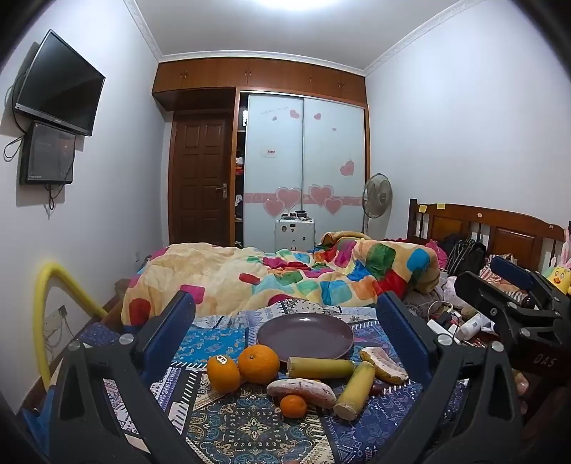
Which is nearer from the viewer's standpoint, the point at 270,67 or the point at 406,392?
the point at 406,392

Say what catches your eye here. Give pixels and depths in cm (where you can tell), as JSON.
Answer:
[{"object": "yellow tube", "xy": [39, 321]}, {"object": "empty purple plate", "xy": [304, 334], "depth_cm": 42.8}, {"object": "bunched colourful quilt", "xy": [286, 278], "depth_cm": 89.1}, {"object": "small mandarin", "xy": [292, 406], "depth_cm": 21.3}]

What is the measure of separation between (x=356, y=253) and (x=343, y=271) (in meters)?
0.107

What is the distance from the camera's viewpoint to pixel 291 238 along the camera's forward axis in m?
1.963

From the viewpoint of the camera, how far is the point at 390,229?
2055 mm

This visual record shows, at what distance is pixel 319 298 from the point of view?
0.718 meters

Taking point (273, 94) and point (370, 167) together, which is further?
point (370, 167)

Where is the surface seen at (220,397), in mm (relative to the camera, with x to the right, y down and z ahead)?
(-98, 251, 247)

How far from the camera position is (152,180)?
2230 mm

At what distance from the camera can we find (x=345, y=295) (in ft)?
2.426

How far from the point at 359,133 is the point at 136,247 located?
9.053 ft

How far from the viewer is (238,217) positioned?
2.290 m

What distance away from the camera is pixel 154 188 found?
7.554 feet

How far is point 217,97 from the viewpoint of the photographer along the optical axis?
2.171 meters

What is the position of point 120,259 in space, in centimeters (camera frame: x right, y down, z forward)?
(-143.4, 25.1, 148.9)

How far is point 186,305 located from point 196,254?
875 millimetres

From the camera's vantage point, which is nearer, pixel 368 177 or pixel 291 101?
pixel 291 101

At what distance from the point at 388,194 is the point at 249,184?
139.6 centimetres
